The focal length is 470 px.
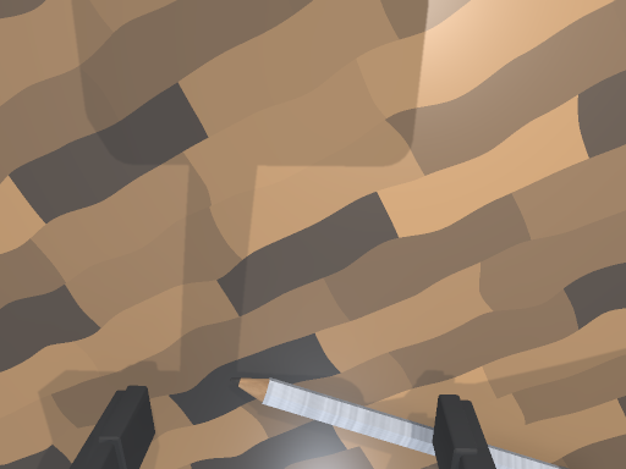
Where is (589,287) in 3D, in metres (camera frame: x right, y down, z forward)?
(0.073, 0.014, 0.124)

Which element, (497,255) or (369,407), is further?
(369,407)

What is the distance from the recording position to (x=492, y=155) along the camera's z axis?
4.39 inches

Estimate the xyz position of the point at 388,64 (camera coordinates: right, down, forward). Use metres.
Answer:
(0.017, -0.038, 0.105)

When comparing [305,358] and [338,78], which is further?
[305,358]

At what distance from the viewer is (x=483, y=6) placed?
9.9 cm

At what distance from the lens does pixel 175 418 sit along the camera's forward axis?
14.9 centimetres

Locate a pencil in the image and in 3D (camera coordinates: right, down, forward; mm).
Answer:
(366, 419), at (16, 54, 137)

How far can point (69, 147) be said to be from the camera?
116 mm

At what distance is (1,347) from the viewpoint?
0.465 feet

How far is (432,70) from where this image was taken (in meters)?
0.105

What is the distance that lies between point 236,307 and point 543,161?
3.44 inches

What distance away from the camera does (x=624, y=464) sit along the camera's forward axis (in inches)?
5.80

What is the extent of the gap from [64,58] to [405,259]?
95 mm

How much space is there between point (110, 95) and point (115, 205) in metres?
0.028

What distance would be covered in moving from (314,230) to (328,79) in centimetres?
3.7

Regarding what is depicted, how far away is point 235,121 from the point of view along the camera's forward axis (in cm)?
11.1

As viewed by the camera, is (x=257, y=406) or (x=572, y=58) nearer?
(x=572, y=58)
